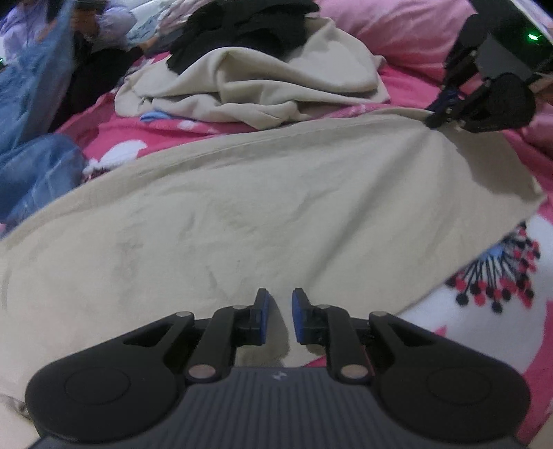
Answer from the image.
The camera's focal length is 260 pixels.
- Depth estimate for the crumpled beige garment at pixel 263,80, please. Reply in plain English.
- Roughly 7.9 inches from the viewpoint.
- Tell me the distance between the camera and the pink pillow at pixel 397,27. Reply in plain English.
- 9.5 inches.
- Camera-to-black garment at pixel 242,31 range? Reply in plain English.
- The camera is 9.1 inches from the black garment at pixel 242,31.
- Please identify which of the surface at 361,374 and the pink patterned bedspread at pixel 484,321 is nearest the camera. Reply in plain English.
- The surface at 361,374, by the look of it.
- Does the surface at 355,70 appear deeper in the image than the large beige garment at pixel 276,193? True or false?
- true
- please estimate depth for the surface at 266,86
Reply in plain English.
- I'd say 7.9 inches.
- i need the depth for the surface at 378,248
Reply in plain English.
- It's roughly 6.1 inches from the lens.
